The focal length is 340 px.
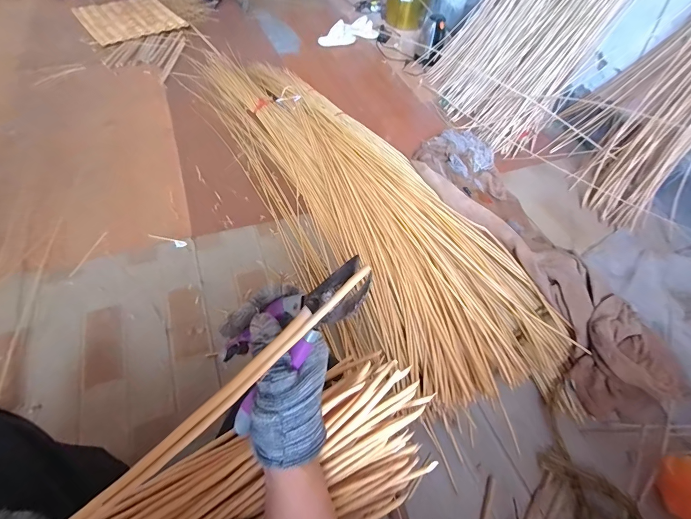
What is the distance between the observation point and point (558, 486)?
742 mm

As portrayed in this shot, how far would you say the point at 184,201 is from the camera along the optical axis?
1120mm

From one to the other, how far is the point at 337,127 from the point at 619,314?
1.012m

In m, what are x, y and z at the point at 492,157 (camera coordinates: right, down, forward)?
(0.562, -0.390, 1.299)

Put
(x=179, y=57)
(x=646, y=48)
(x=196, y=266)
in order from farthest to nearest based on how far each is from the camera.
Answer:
(x=179, y=57) → (x=646, y=48) → (x=196, y=266)

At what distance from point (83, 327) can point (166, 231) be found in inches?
13.38

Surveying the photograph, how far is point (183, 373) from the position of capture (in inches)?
32.51

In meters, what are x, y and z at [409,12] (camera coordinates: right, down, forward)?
(0.362, -1.389, 1.915)

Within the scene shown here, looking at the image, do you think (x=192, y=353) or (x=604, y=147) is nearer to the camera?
(x=192, y=353)

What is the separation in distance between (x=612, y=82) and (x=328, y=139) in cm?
110.2

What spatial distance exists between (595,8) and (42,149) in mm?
2006

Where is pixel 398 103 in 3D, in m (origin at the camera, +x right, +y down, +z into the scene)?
(0.286, -0.840, 1.832)

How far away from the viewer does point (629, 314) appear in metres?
0.808

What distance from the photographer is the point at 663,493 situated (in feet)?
2.326

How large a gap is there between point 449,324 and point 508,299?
16.7cm

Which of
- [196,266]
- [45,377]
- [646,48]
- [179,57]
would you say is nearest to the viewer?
[45,377]

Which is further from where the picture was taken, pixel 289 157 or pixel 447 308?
pixel 289 157

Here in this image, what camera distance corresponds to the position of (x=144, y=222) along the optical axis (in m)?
1.046

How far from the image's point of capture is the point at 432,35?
1.665 m

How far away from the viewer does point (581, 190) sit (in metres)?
1.271

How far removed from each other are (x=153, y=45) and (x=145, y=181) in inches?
35.99

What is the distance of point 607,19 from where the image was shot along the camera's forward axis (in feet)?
3.711
